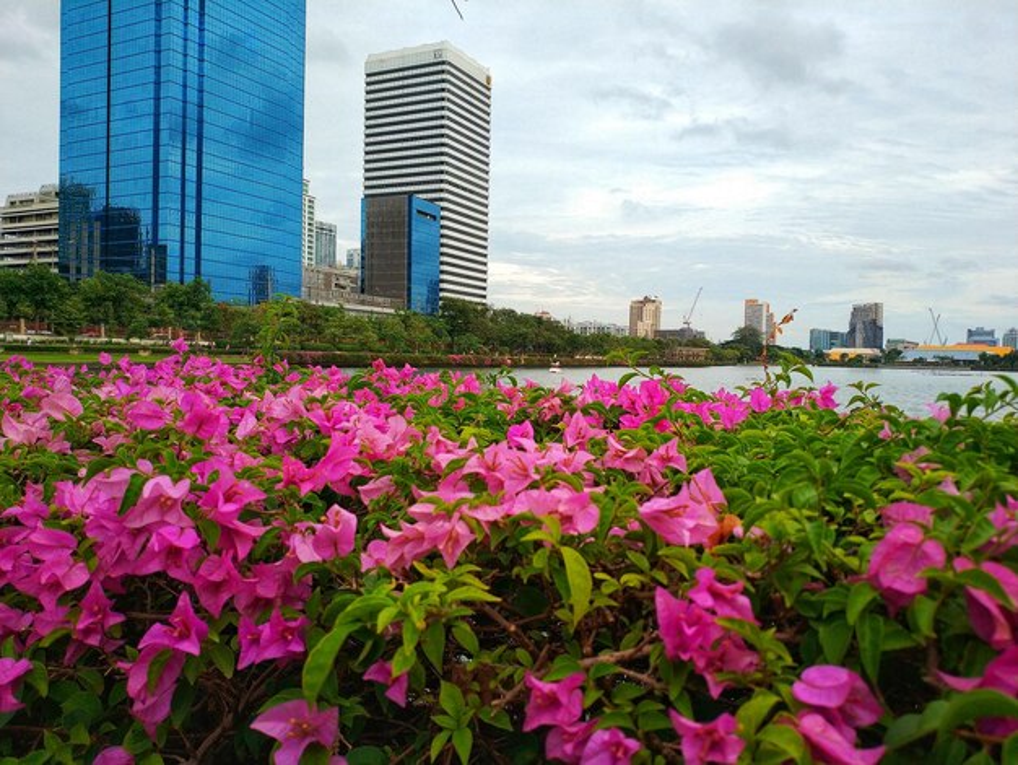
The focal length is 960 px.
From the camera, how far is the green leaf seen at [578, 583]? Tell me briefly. Close to 53.2 cm.
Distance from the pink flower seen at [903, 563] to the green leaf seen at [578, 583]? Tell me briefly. 17.9 cm
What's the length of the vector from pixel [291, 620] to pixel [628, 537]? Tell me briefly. They're about 19.4 cm apart.
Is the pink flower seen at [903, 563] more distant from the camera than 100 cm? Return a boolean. False
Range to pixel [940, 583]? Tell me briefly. About 52.8 cm from the camera.
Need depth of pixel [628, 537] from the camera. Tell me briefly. It's roughly 53.6 cm from the lens.
